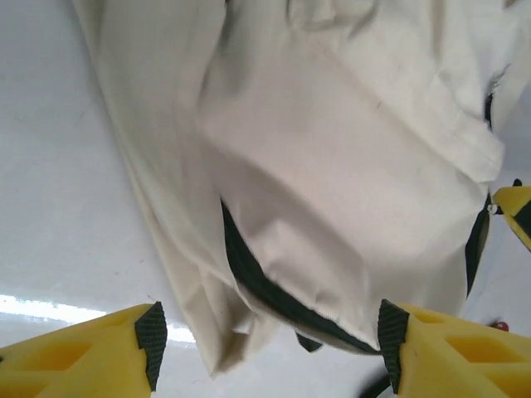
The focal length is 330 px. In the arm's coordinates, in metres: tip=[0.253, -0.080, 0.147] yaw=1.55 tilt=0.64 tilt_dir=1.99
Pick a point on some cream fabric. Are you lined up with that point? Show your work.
Cream fabric: pixel (328, 115)
Where the gripper would land, going straight down: (152, 223)
Gap right in the picture ≈ 0.133 m
Gap up in the picture ≈ 0.067 m
Picture right, in the arm's axes = (cos(yaw), sin(yaw)) = (cos(1.55), sin(1.55)) = (0.021, 1.000)
Picture up, in the arm's axes = (-sin(yaw), cos(yaw)) = (-1.000, 0.021)
Move = gap right × picture right + gap up × picture up = 0.133 × (0.021, 1.000) + 0.067 × (-1.000, 0.021) = (-0.064, 0.134) m
New position = tip + move = (0.253, -0.080) + (-0.064, 0.134) = (0.189, 0.054) m
Distance to move = √((-0.064)² + 0.134²) = 0.148 m
Lined up (within 0.02 m)? 0.148 ≥ 0.02, so no
